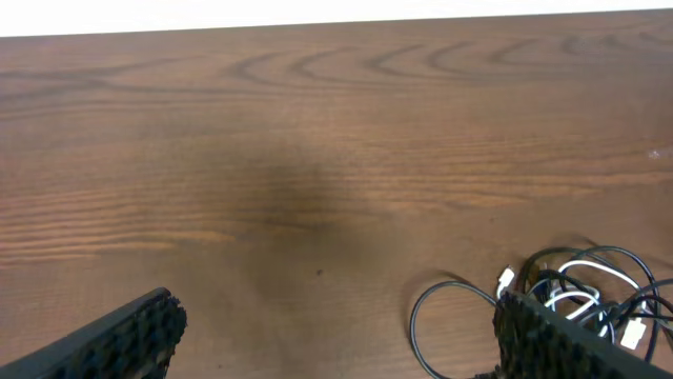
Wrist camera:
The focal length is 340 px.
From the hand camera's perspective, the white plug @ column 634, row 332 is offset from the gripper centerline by 7.9 inches down.
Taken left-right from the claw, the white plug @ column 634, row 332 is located 11.5 inches to the right.
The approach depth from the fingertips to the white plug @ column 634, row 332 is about 6.6 inches.
